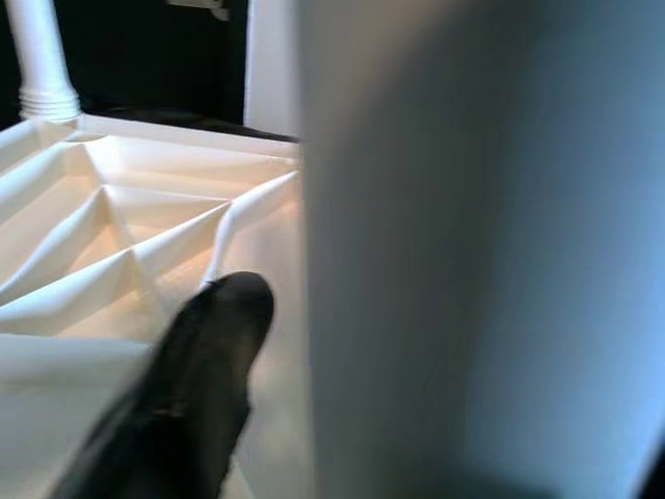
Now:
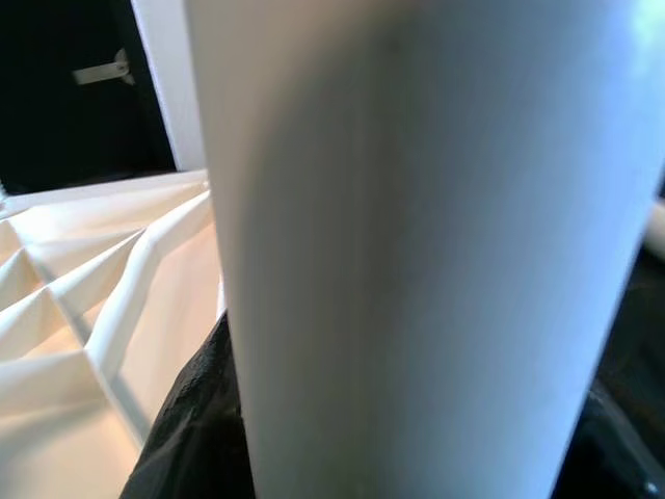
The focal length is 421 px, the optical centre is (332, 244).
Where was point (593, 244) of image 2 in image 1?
out of view
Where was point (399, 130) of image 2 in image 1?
out of view
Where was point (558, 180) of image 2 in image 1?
out of view
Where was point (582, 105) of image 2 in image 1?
out of view
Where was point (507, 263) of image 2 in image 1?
out of view
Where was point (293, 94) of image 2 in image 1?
out of view
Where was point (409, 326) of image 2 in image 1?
out of view
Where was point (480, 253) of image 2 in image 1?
out of view
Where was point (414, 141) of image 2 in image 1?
out of view
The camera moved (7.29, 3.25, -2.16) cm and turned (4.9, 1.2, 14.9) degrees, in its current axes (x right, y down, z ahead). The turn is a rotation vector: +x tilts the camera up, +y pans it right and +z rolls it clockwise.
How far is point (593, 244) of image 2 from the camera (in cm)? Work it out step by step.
Same point in image 1: out of view, so can't triangulate
Depth ~ 5.0 cm
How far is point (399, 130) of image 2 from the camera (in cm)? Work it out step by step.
Same point in image 1: out of view, so can't triangulate
Depth ~ 4.5 cm
